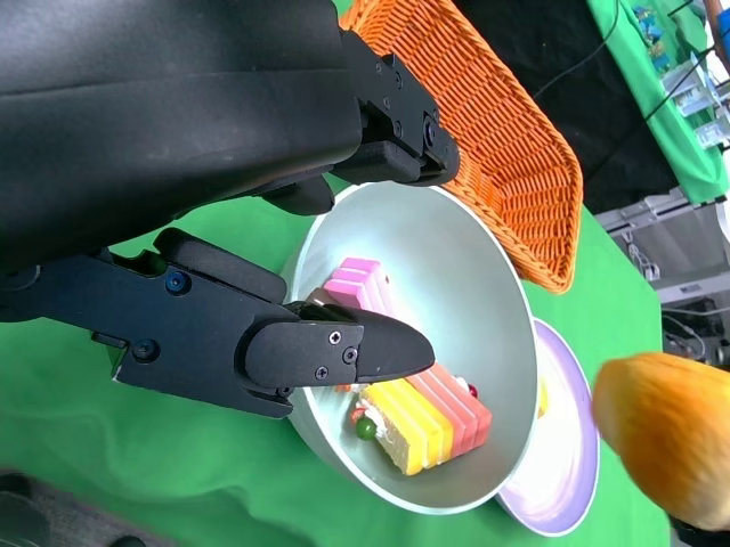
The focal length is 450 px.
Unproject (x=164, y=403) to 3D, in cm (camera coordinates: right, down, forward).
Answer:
(-12.0, 7.5, 25.7)

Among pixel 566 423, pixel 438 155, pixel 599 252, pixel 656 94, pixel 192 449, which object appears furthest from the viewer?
pixel 656 94

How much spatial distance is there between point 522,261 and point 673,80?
2.335 feet

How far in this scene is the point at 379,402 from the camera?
0.973 feet

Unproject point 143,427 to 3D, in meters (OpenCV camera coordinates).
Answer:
(-0.128, 0.085, 0.247)

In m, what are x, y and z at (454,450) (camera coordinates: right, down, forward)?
(0.053, 0.114, 0.289)

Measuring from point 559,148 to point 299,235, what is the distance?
0.309m

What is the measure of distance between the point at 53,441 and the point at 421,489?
201 millimetres

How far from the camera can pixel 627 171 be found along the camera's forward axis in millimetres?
951

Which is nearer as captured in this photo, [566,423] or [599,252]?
[566,423]

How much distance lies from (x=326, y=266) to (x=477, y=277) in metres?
0.118

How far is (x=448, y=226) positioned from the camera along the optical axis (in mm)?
336

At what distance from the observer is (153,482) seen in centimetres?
24.3

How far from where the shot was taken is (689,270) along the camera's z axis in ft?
4.028

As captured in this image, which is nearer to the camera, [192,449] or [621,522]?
[192,449]

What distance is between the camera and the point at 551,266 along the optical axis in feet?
1.383

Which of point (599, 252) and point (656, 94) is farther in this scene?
point (656, 94)

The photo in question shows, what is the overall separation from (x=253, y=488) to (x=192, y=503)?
36 millimetres

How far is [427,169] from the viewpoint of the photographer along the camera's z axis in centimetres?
15.2

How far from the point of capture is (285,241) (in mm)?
332

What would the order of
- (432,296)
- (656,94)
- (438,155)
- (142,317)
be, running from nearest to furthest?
(142,317) → (438,155) → (432,296) → (656,94)

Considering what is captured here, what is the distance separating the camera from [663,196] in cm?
97.0

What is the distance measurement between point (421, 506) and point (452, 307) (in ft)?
0.559
